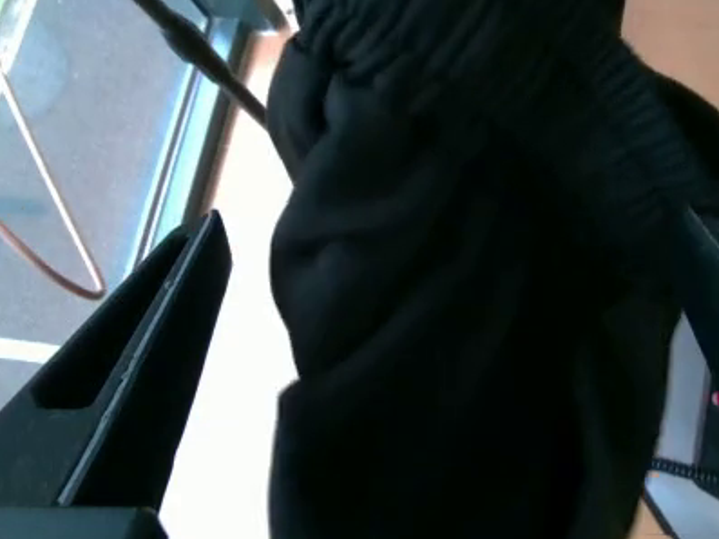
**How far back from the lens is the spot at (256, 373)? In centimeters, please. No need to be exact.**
About 139 centimeters.

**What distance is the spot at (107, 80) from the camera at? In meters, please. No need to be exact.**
1.26 meters.

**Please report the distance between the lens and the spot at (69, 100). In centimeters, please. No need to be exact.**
About 119 centimeters.

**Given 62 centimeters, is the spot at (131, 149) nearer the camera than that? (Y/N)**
N

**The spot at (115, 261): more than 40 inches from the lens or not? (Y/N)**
Y

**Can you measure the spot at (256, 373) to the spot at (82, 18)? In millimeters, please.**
Estimated: 816 millimeters.

